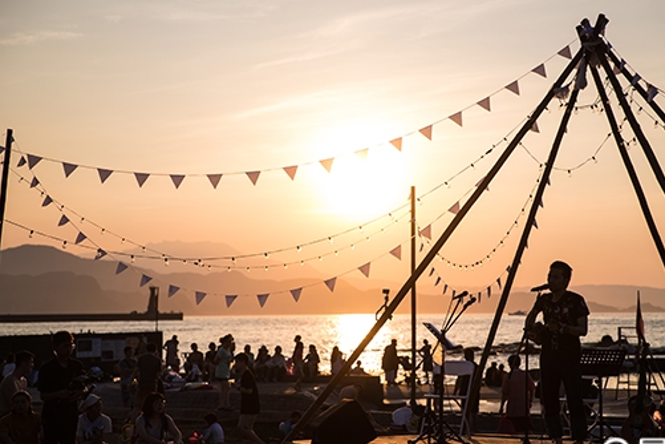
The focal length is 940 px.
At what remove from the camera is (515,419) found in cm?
1574

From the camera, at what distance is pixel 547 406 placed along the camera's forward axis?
10.7 meters

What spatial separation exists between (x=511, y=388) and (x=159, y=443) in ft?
19.1

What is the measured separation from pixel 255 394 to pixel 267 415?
4.05m

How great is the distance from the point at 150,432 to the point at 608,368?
251 inches

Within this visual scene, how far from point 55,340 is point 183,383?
662 inches

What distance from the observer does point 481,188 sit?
530 inches

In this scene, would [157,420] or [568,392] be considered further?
[157,420]

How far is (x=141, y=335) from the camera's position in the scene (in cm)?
3389

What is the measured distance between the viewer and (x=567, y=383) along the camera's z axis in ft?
34.7

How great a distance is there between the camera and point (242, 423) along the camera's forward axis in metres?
17.5

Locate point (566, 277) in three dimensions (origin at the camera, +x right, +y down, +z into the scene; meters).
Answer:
(2.62, 0.62, 10.51)

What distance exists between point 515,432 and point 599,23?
6.72 m

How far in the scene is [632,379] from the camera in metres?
40.6

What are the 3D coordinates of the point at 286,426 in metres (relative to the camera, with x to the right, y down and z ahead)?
(-0.89, 3.92, 18.11)

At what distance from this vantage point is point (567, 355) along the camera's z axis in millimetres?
10509

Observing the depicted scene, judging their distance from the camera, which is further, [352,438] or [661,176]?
[661,176]

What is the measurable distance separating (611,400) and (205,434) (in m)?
14.4

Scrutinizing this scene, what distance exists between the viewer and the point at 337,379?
12519 millimetres

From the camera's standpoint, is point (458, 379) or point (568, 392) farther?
point (458, 379)

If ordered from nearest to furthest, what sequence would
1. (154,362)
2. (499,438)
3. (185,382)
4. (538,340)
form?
(538,340)
(499,438)
(154,362)
(185,382)

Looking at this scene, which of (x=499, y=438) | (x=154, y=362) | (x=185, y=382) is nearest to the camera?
(x=499, y=438)

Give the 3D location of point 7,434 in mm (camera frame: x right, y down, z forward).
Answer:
(-4358, 2839, 12718)
